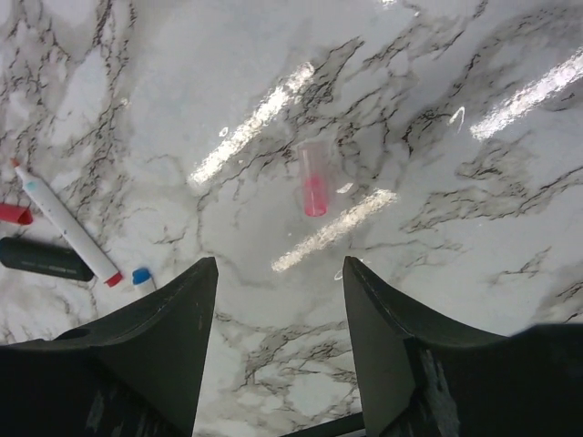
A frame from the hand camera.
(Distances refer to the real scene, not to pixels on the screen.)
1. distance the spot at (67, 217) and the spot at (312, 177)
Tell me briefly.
Around 18.4 centimeters.
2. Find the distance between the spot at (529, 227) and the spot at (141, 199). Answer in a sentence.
They're about 23.0 centimeters apart.
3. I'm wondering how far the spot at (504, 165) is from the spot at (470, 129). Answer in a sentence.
They're about 2.4 centimeters apart.
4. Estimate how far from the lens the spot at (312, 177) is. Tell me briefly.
Close to 20.0 centimeters.
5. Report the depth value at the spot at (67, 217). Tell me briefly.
Maybe 25.6 centimeters.
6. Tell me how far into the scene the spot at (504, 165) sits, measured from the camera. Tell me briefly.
Roughly 17.2 centimeters.
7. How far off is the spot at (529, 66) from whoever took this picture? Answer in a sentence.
I'd say 15.2 centimeters.
